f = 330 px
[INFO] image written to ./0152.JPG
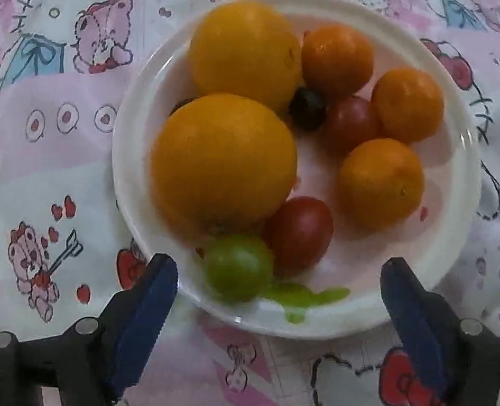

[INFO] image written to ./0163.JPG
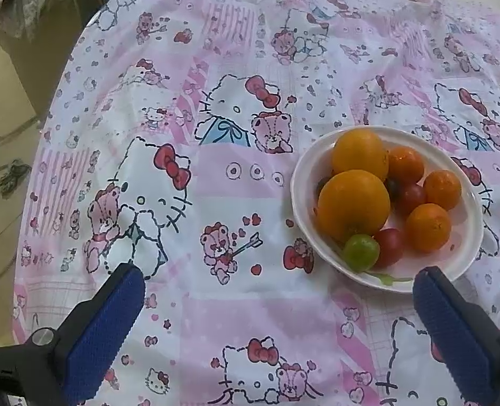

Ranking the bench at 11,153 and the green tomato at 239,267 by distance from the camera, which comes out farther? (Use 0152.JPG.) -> The bench
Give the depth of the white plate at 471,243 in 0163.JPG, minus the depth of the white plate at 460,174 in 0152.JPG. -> 3.9 in
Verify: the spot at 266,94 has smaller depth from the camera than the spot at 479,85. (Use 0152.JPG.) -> Yes
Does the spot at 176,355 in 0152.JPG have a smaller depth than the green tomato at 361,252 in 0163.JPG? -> Yes
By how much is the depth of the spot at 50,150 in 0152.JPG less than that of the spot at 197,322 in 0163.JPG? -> 3.0 in
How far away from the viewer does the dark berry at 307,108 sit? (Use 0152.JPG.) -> 6.5 in
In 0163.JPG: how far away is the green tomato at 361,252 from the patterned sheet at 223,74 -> 11.3 in
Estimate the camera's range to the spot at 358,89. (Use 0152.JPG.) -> 6.6 in
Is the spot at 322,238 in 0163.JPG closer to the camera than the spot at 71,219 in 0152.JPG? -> No
